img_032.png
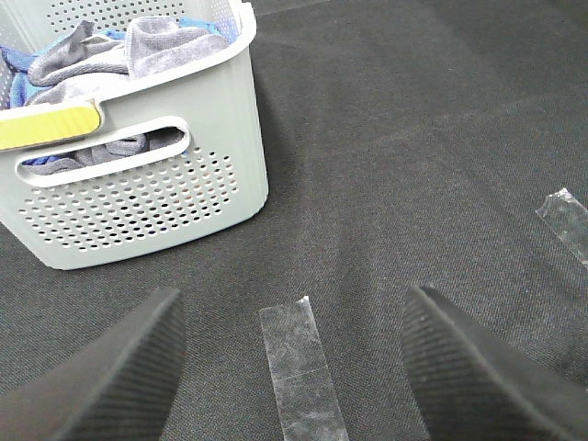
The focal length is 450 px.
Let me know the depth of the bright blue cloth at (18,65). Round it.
I'd estimate 51 cm.

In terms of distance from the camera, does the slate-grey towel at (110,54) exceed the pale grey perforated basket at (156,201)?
Yes

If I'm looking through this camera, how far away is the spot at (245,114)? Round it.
That's 36 cm.

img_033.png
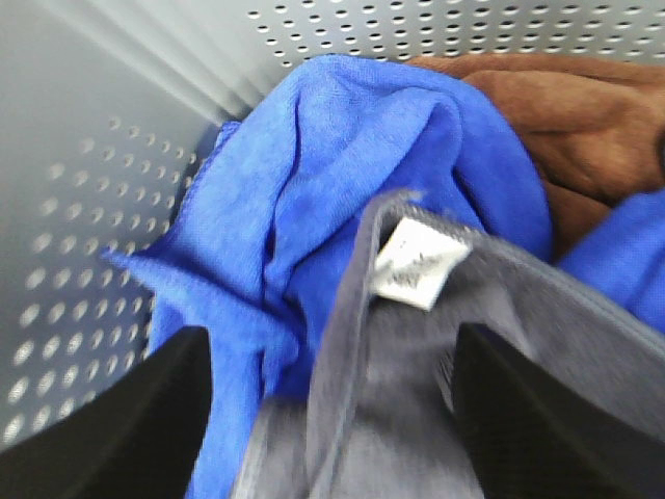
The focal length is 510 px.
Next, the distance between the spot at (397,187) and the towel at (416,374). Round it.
About 7 cm.

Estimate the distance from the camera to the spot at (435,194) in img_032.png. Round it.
Close to 46 cm.

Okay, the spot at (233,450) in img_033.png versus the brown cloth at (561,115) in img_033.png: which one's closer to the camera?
The spot at (233,450) in img_033.png is closest.

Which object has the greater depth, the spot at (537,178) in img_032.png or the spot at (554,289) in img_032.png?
The spot at (537,178) in img_032.png is more distant.

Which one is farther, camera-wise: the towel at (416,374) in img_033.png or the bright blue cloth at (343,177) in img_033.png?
My answer is the bright blue cloth.

